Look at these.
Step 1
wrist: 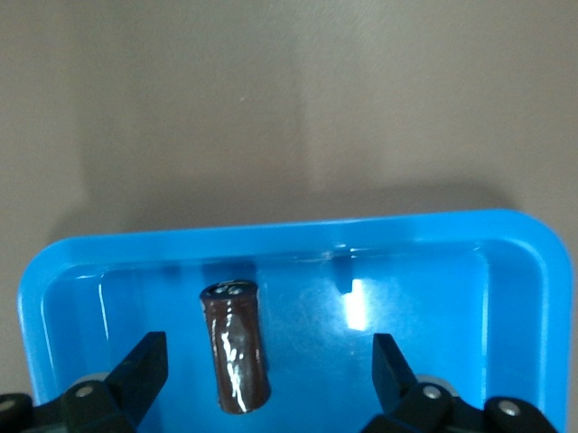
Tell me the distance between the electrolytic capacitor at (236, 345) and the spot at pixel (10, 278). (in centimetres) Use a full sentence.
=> The actual distance between the electrolytic capacitor at (236, 345) and the spot at pixel (10, 278) is close to 14.1 cm.
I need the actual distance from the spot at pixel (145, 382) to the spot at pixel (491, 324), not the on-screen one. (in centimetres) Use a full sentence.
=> Going straight from the spot at pixel (145, 382) to the spot at pixel (491, 324) covers 17.6 cm.
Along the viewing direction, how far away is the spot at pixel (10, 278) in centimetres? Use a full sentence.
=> From the lens, the spot at pixel (10, 278) is about 20.0 cm away.
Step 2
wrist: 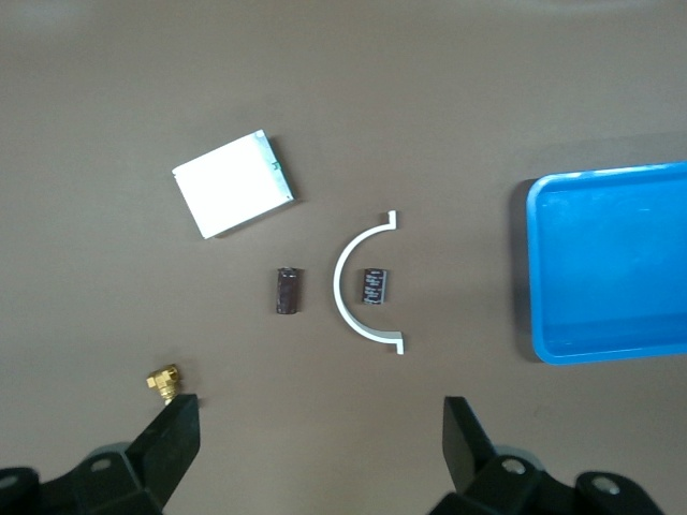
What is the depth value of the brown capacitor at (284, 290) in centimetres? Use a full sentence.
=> The z-distance from the camera to the brown capacitor at (284, 290) is 57.1 cm.
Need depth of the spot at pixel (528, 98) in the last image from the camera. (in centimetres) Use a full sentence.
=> The spot at pixel (528, 98) in the last image lies at roughly 56.7 cm from the camera.
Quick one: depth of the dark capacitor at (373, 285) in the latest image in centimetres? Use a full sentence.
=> The dark capacitor at (373, 285) in the latest image is at a depth of 56.4 cm.
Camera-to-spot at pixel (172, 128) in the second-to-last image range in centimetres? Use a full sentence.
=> From the lens, the spot at pixel (172, 128) in the second-to-last image is about 18.4 cm away.
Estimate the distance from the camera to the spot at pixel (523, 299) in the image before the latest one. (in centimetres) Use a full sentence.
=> The distance between the lens and the spot at pixel (523, 299) in the image before the latest one is 17.2 cm.
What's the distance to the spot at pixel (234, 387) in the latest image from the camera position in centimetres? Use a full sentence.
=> The spot at pixel (234, 387) in the latest image is at a depth of 61.2 cm.
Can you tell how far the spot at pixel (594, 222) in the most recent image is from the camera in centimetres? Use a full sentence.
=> The depth of the spot at pixel (594, 222) in the most recent image is 58.5 cm.
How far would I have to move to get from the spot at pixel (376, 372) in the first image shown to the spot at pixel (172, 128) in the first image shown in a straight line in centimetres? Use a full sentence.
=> The segment joining the spot at pixel (376, 372) in the first image shown and the spot at pixel (172, 128) in the first image shown has a length of 15.4 cm.
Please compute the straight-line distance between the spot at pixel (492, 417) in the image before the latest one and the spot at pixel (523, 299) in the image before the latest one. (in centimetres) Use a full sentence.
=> A straight line from the spot at pixel (492, 417) in the image before the latest one to the spot at pixel (523, 299) in the image before the latest one would be 10.0 cm long.
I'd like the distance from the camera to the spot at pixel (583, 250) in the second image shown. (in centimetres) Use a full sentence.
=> Relative to the camera, the spot at pixel (583, 250) in the second image shown sits at a depth of 58.9 cm.
